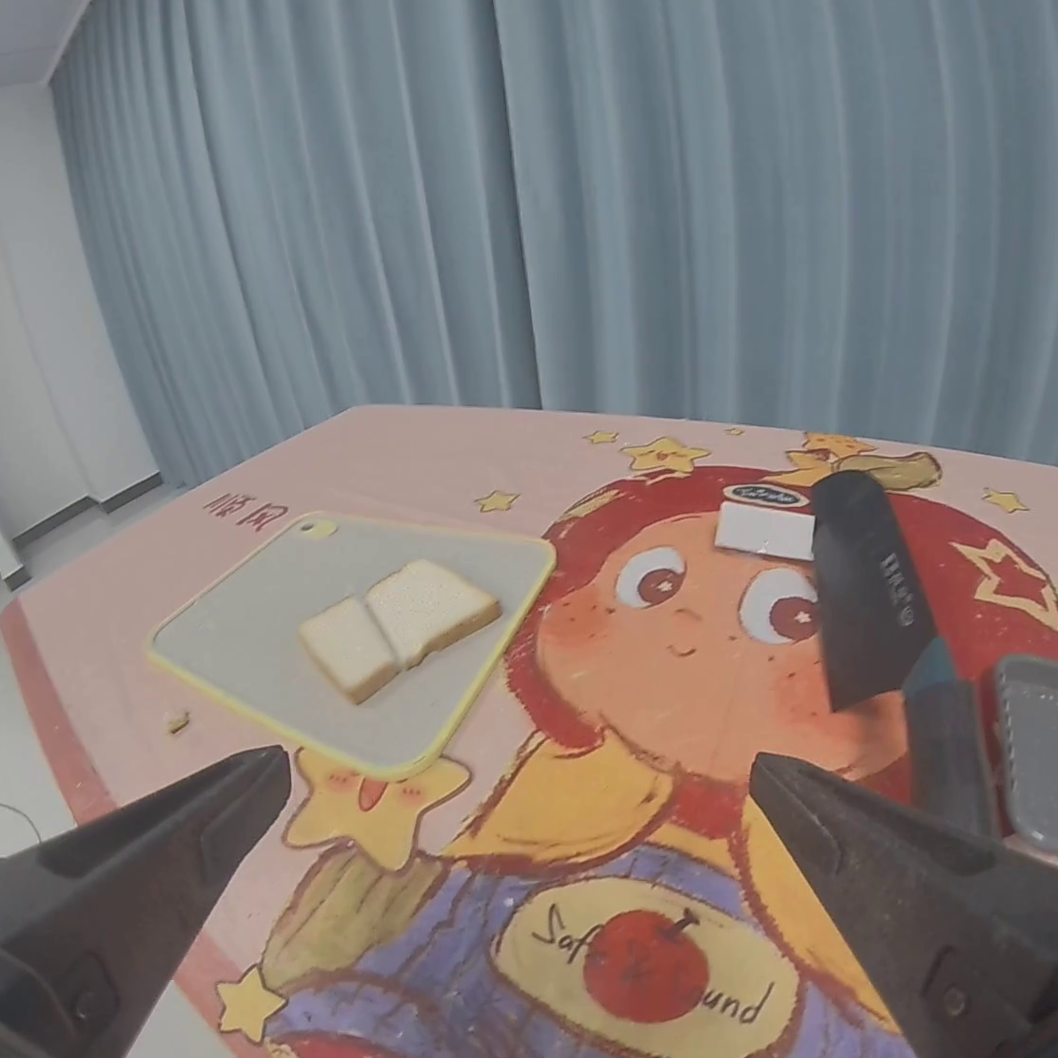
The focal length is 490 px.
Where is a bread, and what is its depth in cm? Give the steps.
Pixel: (425, 609)
Edges: (381, 632), (468, 582)
Span in pixels = √((468 - 381)² + (632 - 582)²) = 100 px
True span ≈ 5.9 cm
Depth = focal length · true span / span in pixels = 490 · 5.9 / 100 = 28.9 cm
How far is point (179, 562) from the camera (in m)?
0.402
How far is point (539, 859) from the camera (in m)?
0.165
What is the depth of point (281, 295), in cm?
149.2
